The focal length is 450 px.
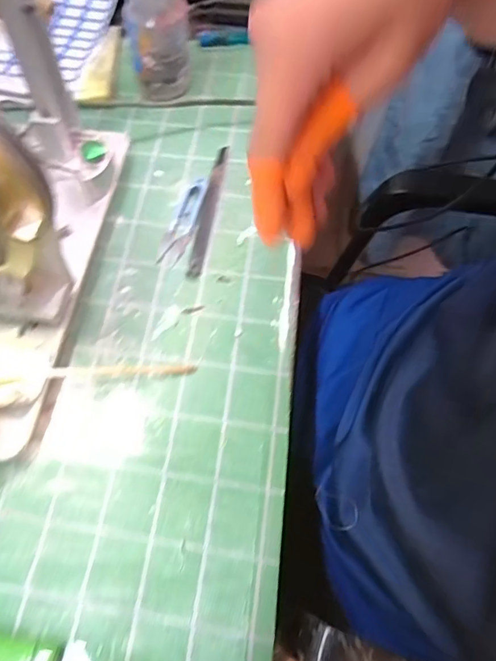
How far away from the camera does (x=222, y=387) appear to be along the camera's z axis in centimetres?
35.8

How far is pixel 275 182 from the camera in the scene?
24.5 centimetres

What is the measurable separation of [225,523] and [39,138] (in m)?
0.404

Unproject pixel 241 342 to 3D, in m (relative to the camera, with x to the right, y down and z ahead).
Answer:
(-0.008, 0.014, 0.381)

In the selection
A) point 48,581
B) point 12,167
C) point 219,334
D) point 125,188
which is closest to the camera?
point 12,167

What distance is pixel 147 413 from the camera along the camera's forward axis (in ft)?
1.128

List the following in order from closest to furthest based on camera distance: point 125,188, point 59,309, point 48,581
point 48,581 < point 59,309 < point 125,188

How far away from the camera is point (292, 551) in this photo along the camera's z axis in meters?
0.516

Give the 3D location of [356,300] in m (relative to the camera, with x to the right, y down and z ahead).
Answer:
(0.105, -0.025, 0.470)

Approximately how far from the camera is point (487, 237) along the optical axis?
826 mm

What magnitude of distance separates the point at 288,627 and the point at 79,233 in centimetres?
37.7

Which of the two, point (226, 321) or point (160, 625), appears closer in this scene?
point (160, 625)

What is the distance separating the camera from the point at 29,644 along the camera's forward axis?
0.248 metres

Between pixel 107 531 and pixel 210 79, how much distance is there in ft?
1.671

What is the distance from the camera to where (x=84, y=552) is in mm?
285

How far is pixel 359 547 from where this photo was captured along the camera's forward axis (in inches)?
13.69

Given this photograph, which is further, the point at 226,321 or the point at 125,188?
the point at 125,188

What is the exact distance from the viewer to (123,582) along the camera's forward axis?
0.900 feet

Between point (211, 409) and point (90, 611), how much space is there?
0.165 metres

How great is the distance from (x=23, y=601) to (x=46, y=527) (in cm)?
4.9

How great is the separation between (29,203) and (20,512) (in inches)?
8.43

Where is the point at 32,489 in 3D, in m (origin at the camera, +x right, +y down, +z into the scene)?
(-0.163, 0.120, 0.306)
